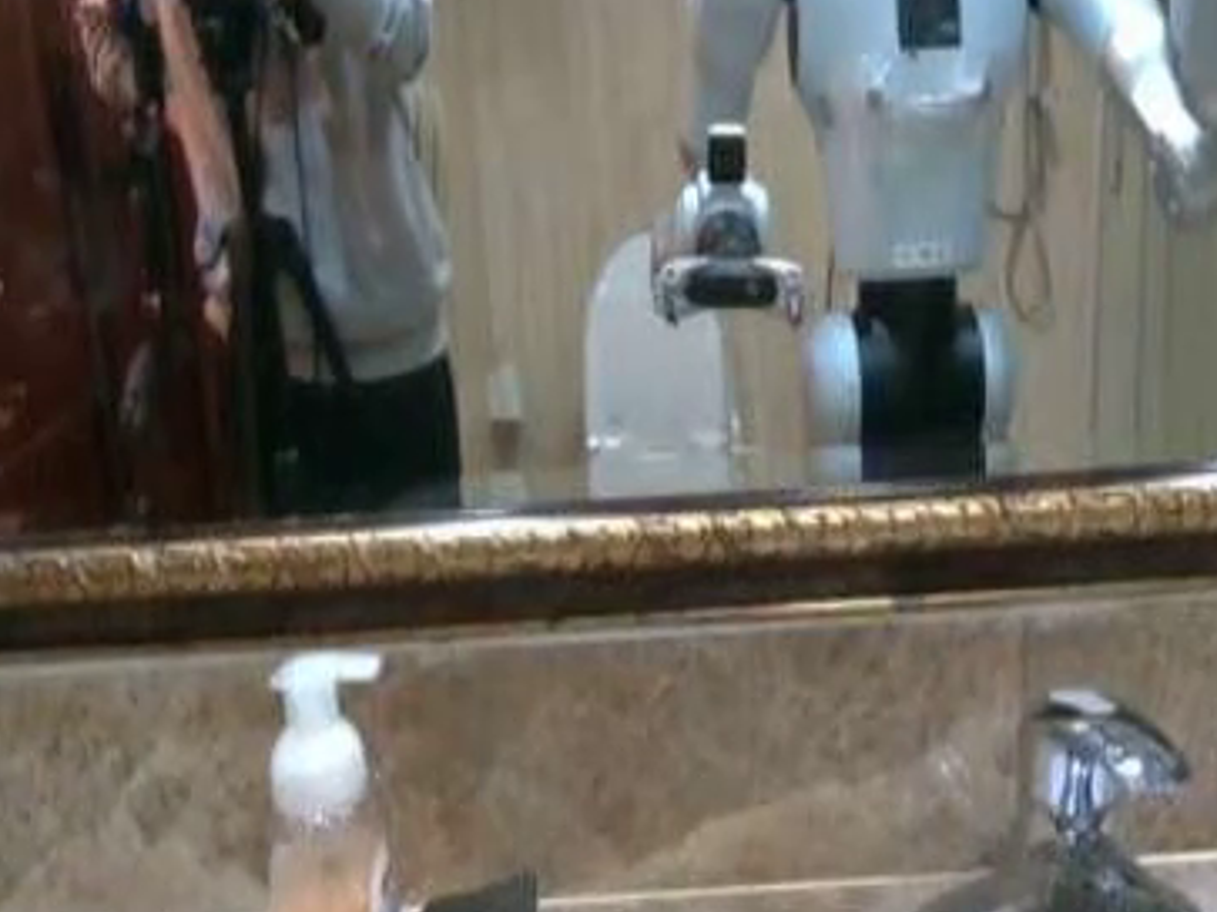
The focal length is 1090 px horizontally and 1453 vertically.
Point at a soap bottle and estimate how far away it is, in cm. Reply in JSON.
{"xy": [330, 813], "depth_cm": 46.3}
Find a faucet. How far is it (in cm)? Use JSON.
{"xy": [1044, 906], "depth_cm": 54.9}
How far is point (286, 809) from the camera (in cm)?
46.0
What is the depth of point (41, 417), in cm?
164.3
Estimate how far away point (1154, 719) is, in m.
0.610
